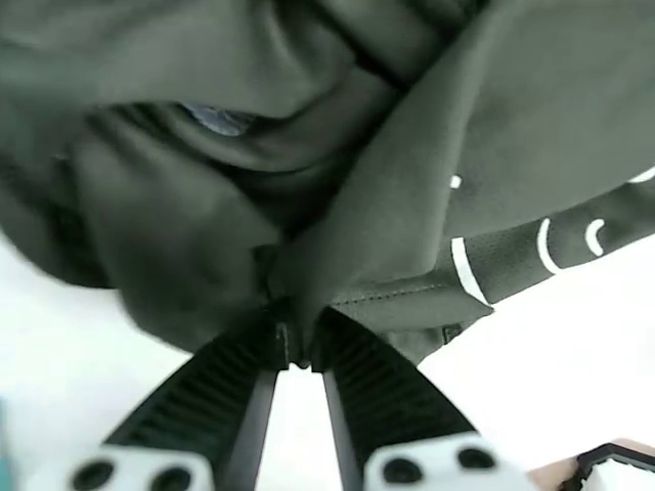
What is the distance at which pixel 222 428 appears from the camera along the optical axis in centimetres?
8.4

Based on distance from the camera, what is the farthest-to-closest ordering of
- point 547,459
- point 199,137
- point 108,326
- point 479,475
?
1. point 547,459
2. point 108,326
3. point 199,137
4. point 479,475

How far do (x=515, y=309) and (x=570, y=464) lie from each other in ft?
0.427

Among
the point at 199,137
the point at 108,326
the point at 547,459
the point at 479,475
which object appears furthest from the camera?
the point at 547,459

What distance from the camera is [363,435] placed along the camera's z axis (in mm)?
83

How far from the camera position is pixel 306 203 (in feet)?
0.390

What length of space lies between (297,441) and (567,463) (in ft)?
0.471

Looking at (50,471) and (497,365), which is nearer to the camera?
(50,471)

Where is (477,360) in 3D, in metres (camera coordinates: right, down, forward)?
(0.061, 0.046, 0.177)

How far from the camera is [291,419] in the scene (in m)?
0.184

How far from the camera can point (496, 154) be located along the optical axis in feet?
0.368

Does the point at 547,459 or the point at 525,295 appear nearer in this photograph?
the point at 525,295

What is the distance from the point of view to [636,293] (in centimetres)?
16.5

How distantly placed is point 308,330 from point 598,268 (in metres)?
0.101

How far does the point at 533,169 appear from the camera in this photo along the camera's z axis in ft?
0.376

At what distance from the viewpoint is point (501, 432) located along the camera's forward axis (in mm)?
209

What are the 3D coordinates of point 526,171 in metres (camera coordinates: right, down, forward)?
(0.051, -0.017, 0.115)

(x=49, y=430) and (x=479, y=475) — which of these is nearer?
(x=479, y=475)

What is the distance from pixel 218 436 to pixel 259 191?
0.187ft

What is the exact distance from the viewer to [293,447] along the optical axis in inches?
7.70

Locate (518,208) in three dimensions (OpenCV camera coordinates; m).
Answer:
(0.051, -0.008, 0.118)

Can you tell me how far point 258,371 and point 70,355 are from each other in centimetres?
8.3

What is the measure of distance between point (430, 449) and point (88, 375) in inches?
4.89
